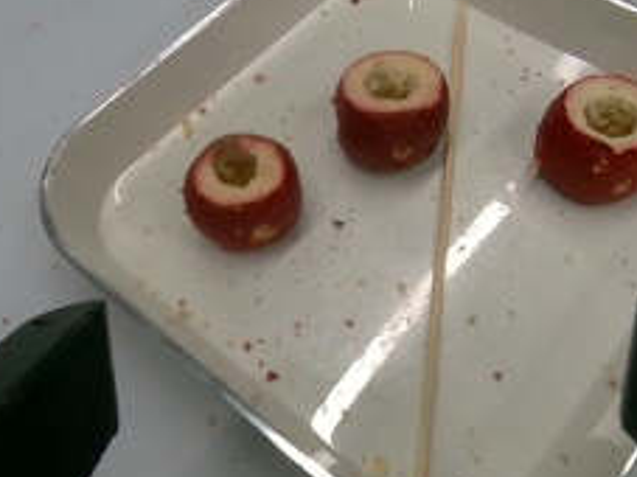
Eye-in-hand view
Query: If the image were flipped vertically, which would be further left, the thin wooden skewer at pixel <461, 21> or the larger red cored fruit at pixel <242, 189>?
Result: The larger red cored fruit
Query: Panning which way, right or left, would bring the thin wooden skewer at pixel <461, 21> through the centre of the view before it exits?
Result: Right
